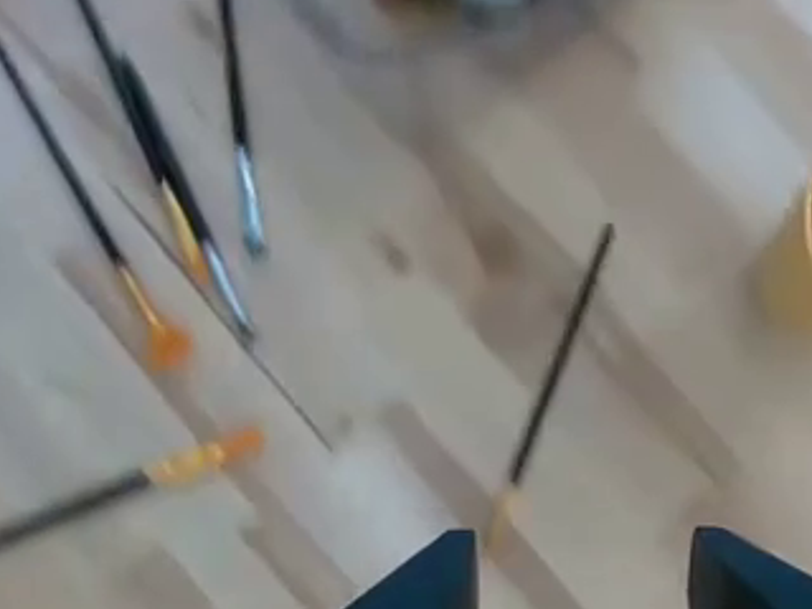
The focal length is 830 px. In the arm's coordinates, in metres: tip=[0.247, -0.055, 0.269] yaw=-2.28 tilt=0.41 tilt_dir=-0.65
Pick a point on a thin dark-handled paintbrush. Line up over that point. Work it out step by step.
Thin dark-handled paintbrush: pixel (605, 247)
Spot straight below the gripper: (563, 500)
Gap right in the image ~ 0.020 m
Gap up in the image ~ 0.121 m
Image right, in the arm's axes = (cos(yaw), sin(yaw)) = (cos(-2.28), sin(-2.28)) = (-0.651, -0.759)
Image up, in the arm's axes = (-sin(yaw), cos(yaw)) = (0.759, -0.651)
Move = gap right * image right + gap up * image up = 0.020 * (-0.651, -0.759) + 0.121 * (0.759, -0.651) = (0.079, -0.094) m
Target = tip + move = (0.247, -0.055) + (0.079, -0.094) = (0.326, -0.149) m
Length of the move = sqrt(0.079**2 + (-0.094)**2) = 0.123 m
Lined up before moving (within 0.02 m)? 0.123 >= 0.02, so no
